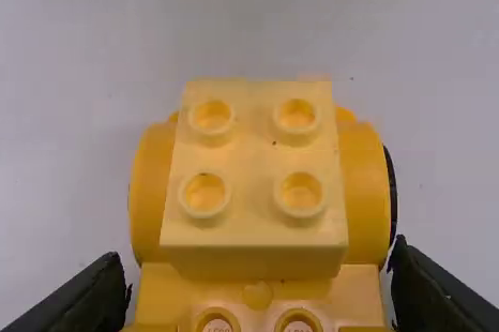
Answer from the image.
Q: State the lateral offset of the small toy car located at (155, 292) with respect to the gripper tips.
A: 2.0 centimetres to the left.
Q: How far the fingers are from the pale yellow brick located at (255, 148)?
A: Approximately 3.3 centimetres.
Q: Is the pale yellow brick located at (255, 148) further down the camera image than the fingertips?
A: No.
